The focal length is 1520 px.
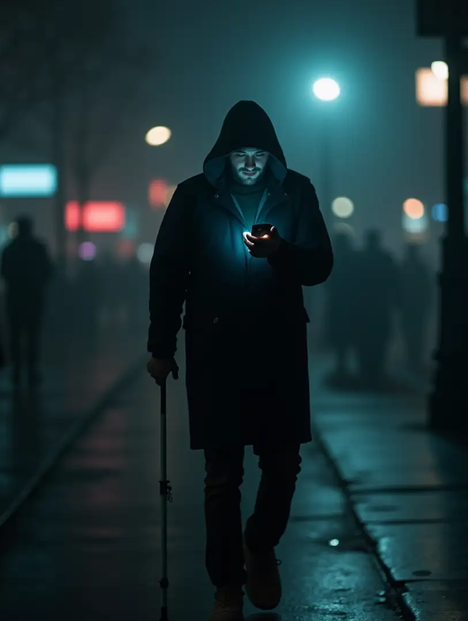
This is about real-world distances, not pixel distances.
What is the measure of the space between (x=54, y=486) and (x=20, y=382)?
340 inches

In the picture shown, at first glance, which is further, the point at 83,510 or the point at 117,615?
the point at 83,510

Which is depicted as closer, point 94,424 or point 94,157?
point 94,424

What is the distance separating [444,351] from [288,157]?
6582 cm

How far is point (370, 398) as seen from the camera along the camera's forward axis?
15990mm

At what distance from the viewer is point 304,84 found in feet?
105

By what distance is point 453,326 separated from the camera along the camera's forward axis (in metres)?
12.3

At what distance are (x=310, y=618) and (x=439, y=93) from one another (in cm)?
2686

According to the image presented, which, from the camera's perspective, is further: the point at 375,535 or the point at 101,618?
the point at 375,535

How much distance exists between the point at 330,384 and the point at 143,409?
3.24m

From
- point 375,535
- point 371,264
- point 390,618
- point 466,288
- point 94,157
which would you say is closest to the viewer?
point 390,618

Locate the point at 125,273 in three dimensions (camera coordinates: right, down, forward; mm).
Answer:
(-2913, -1007, 40830)

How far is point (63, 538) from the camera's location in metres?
7.89

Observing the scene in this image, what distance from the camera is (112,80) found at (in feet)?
158

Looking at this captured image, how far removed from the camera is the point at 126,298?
39.4m

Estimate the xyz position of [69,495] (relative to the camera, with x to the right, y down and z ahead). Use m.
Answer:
(-1.02, 1.14, 9.41)

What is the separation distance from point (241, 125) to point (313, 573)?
2.20 m

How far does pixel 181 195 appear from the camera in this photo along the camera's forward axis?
5.98 m

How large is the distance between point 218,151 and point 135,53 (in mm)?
36492

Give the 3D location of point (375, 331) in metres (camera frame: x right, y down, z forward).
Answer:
(1.73, 0.25, 18.63)

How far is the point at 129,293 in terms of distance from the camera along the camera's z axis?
38263mm

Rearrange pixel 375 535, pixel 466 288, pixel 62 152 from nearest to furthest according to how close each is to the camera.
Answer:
pixel 375 535, pixel 466 288, pixel 62 152

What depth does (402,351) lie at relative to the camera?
26033mm
